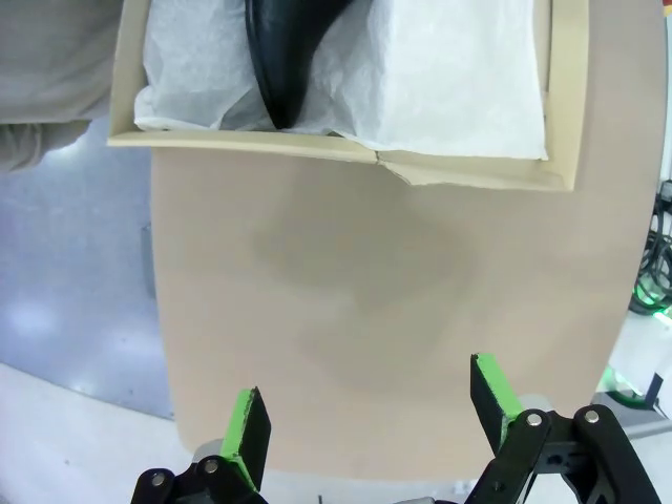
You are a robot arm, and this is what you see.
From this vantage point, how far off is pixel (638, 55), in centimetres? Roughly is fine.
Roughly 31 centimetres.
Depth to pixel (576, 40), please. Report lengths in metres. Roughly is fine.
Roughly 0.29 metres.
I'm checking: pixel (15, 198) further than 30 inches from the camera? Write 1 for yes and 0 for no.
1
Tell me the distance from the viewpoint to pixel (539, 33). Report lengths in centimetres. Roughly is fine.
Roughly 31 centimetres.
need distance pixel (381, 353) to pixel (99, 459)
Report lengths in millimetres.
Roughly 2262 millimetres.
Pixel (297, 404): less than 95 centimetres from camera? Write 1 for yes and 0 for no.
1
